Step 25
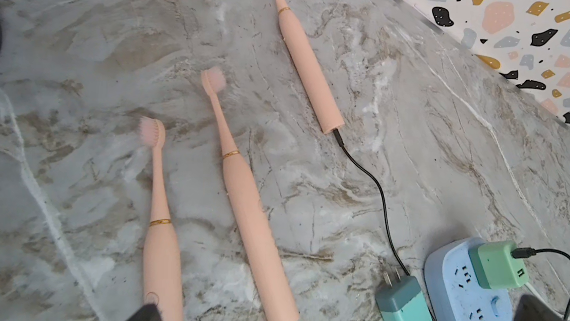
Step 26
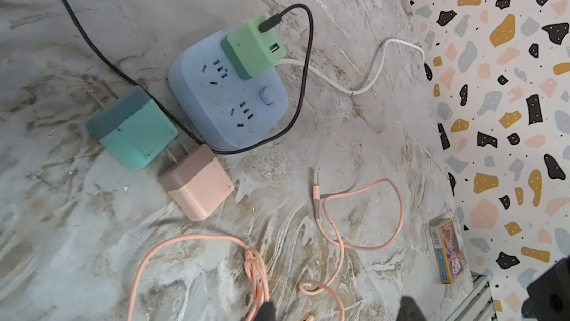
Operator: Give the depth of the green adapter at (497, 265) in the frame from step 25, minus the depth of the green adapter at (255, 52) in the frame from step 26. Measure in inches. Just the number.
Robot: 2.4
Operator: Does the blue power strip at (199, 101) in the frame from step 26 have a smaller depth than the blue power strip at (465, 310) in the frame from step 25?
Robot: yes
